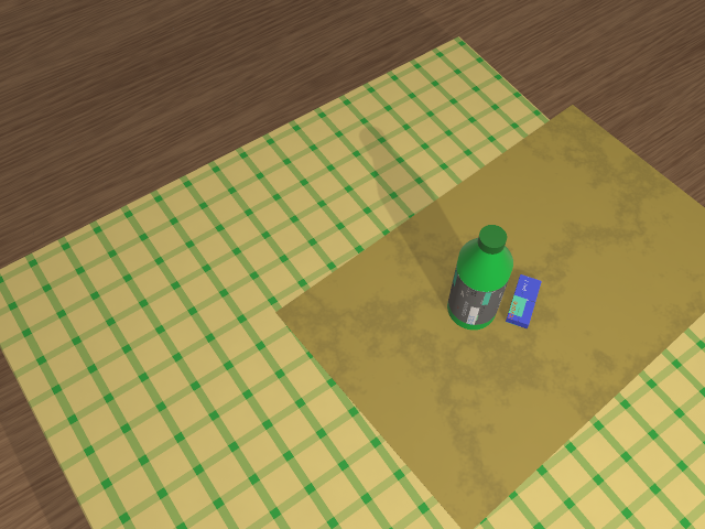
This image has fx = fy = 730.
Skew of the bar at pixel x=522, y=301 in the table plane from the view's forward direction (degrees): 22
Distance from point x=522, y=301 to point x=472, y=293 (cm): 11.4
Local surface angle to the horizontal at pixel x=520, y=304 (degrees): 0
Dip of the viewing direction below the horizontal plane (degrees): 59
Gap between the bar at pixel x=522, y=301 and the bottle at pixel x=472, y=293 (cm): 1.4
